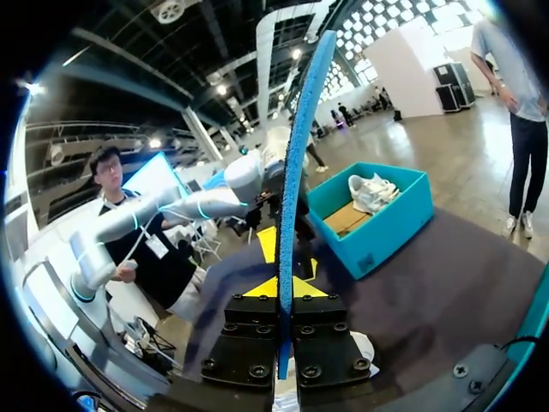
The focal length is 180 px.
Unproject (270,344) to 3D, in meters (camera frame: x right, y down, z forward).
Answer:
(-0.006, 0.054, 0.059)

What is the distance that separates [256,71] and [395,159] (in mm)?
5779

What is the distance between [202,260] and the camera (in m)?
3.43

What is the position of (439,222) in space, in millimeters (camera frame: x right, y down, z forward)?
(421, 32, 364)

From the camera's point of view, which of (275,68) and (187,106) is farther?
(275,68)

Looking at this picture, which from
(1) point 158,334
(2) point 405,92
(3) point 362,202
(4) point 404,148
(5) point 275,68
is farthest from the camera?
(5) point 275,68

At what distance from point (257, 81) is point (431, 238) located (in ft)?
24.48

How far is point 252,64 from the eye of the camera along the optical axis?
15.973 ft

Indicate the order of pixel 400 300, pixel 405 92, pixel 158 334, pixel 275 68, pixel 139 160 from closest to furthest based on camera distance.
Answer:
pixel 400 300, pixel 158 334, pixel 405 92, pixel 139 160, pixel 275 68

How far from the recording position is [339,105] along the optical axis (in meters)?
6.25

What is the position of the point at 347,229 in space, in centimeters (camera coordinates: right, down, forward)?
(21.0, 6.3, 59.3)

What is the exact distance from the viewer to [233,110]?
6479 mm

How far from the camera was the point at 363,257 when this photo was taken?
1.242ft

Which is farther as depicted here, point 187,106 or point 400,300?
point 187,106

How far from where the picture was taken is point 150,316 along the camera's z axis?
6.705 ft

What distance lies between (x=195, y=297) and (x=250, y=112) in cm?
743.2

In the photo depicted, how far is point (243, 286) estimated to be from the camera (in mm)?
650

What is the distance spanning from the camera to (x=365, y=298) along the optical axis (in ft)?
1.14

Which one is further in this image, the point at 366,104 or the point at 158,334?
the point at 366,104

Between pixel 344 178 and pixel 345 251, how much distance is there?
1.338ft

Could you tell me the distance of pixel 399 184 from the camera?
469 millimetres

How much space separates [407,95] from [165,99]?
7.50 m

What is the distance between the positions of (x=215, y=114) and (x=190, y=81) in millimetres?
2241
